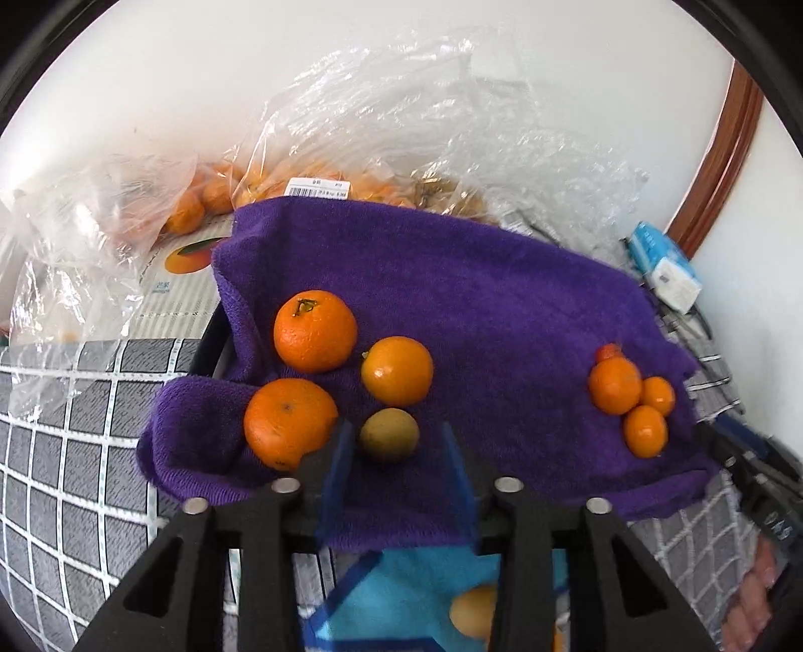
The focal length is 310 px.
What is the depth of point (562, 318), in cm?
22.2
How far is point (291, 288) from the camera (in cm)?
18.3
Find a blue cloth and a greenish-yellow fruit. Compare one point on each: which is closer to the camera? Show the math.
Blue cloth: pixel (402, 592), depth ≈ 10.5 cm
Greenish-yellow fruit: pixel (389, 434), depth ≈ 12.5 cm
Comparison: 10.5 < 12.5
Closer to the camera: blue cloth
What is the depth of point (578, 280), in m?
0.236
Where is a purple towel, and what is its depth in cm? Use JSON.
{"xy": [477, 301], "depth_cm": 21.3}
